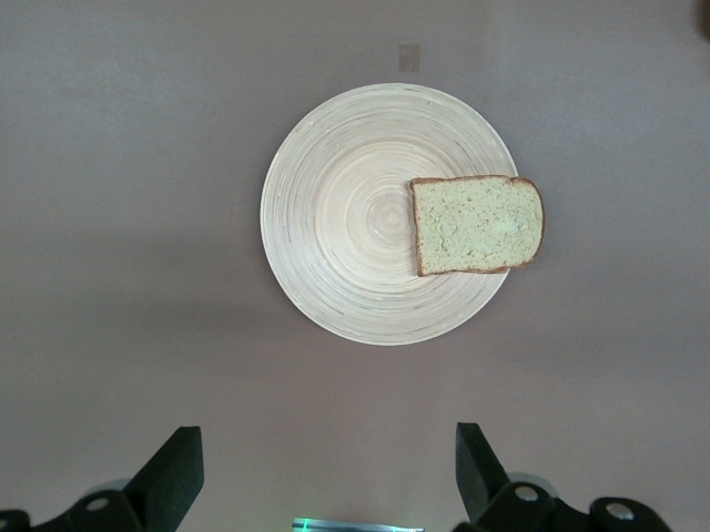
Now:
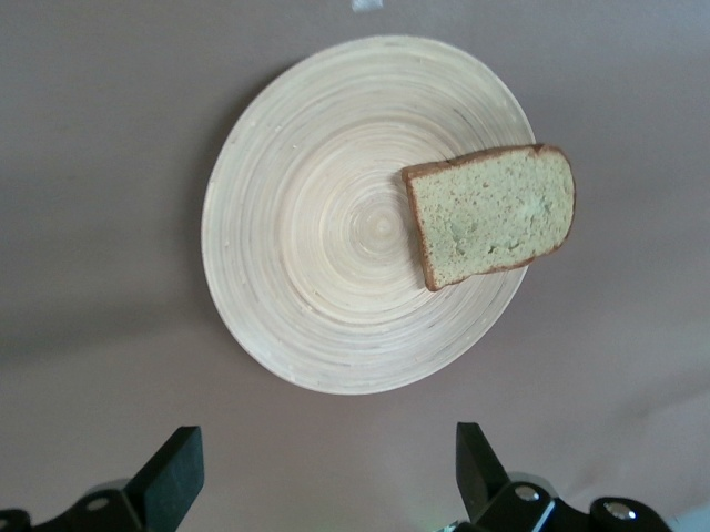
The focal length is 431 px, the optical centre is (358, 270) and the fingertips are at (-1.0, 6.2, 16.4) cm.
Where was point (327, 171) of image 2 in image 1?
[358, 167]
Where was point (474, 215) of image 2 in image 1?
[458, 221]
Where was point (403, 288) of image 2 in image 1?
[400, 271]
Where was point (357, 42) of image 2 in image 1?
[385, 84]
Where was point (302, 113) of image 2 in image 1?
[345, 124]
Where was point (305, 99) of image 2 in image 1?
[348, 115]
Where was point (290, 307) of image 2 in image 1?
[311, 255]
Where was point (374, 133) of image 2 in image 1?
[395, 149]
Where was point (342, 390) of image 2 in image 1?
[332, 329]
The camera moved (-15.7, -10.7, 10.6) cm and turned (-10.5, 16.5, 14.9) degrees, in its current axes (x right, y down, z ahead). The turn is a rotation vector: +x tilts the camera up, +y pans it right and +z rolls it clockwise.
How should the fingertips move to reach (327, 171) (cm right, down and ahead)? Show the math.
In image 1: (358, 167)
Lens distortion: small
Corrected for the turn = (358, 167) rotated by (10.5, -16.5, -14.9) degrees = (186, 92)
Parallax in x = 186 - 327 = -141 px
Pixels from centre = 186 - 358 = -172 px
Depth = (focal length · move right - pixels from centre · move ahead) / parallax = (431 · (-15.7) - (-172) · 10.6) / (-141) = (-6766.7 - (-1823.2)) / (-141) = -4943.5 / (-141) = 35.1 cm
Right of the camera = (x - centre x) · depth / focal length = (327 - 358) · 35.1 / 431 = -2.5 cm
Down from the camera = (y - centre y) · depth / focal length = (171 - 270) · 35.1 / 431 = -8.1 cm
From the fingertips = (right, down, depth) - fingertips = (-2.5, -8.1, 35.1) - (-1.0, 6.2, 16.4) = (-1.5, -14.3, 18.7) cm
Would closing now pinch that exact spot? no
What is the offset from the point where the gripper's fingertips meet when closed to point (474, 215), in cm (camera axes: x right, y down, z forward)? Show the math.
In image 1: (458, 221)
Lens distortion: small
Corrected for the turn = (458, 221) rotated by (10.5, -16.5, -14.9) degrees = (308, 132)
Parallax in x = 308 - 474 = -166 px
Pixels from centre = 308 - 358 = -50 px
Depth = (focal length · move right - pixels from centre · move ahead) / parallax = (431 · (-15.7) - (-50) · 10.6) / (-166) = (-6766.7 - (-530)) / (-166) = -6236.7 / (-166) = 37.6 cm
Right of the camera = (x - centre x) · depth / focal length = (474 - 358) · 37.6 / 431 = 10.1 cm
Down from the camera = (y - centre y) · depth / focal length = (215 - 270) · 37.6 / 431 = -4.8 cm
From the fingertips = (right, down, depth) - fingertips = (10.1, -4.8, 37.6) - (-1.0, 6.2, 16.4) = (11.1, -11.0, 21.2) cm
Would closing now pinch that exact spot? no
